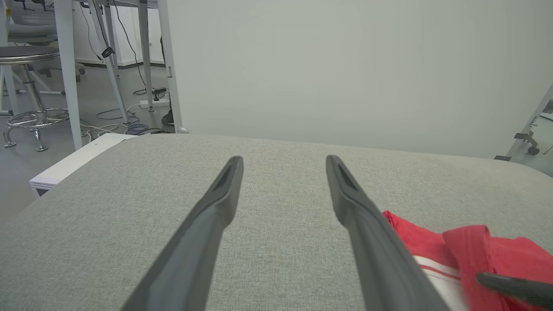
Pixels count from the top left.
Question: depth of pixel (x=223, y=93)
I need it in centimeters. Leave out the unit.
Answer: 70.8

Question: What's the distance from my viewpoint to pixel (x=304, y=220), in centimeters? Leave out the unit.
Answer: 28.5

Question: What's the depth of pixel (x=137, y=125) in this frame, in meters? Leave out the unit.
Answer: 1.333

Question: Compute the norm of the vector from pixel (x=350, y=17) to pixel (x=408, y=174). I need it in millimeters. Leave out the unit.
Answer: 445

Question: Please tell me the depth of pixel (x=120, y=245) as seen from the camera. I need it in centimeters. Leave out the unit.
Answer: 23.4

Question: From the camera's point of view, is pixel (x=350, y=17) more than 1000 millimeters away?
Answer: no

